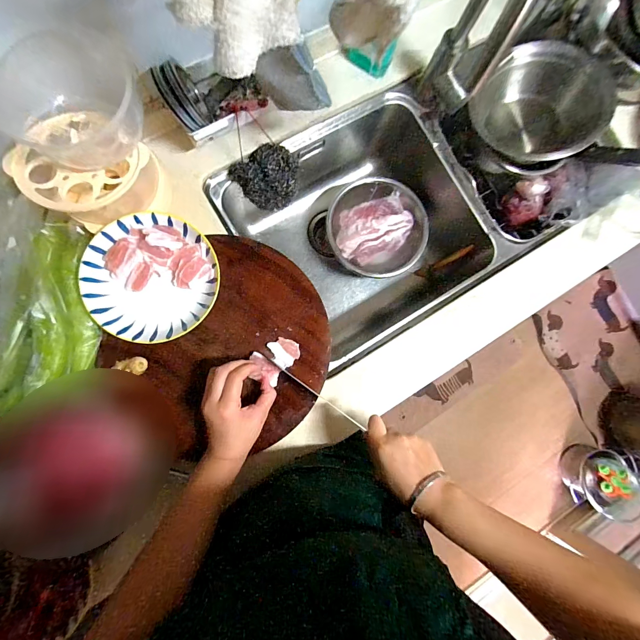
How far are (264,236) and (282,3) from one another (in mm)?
488

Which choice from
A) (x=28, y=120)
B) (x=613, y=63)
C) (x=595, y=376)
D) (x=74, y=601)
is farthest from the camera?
(x=595, y=376)

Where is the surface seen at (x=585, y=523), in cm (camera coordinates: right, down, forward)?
(96.5, 73.9, 119.0)

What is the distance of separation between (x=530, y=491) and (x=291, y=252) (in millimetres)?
1424

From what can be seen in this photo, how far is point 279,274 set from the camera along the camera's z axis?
49.2 centimetres

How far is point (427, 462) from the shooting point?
39.5cm

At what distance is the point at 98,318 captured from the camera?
1.423 ft

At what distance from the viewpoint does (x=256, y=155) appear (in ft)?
1.765

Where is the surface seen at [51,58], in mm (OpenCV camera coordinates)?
(-296, -288, 362)

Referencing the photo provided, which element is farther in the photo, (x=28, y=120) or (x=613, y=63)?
(x=613, y=63)

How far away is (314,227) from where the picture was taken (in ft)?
2.487

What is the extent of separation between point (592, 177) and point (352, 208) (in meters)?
0.454

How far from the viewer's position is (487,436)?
1.369 meters

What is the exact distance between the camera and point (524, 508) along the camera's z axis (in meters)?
1.377

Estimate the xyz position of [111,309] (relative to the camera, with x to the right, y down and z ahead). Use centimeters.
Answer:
(-28.2, -1.4, 44.4)

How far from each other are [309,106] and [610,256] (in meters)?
0.580

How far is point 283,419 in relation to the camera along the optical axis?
0.469 m

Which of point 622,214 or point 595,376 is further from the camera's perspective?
point 595,376

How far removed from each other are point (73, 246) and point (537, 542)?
5.595 feet

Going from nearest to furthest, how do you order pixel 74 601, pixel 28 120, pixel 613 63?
pixel 28 120
pixel 74 601
pixel 613 63

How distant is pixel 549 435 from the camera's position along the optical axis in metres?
1.338

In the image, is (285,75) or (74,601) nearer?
(285,75)

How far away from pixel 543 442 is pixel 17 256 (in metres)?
1.683
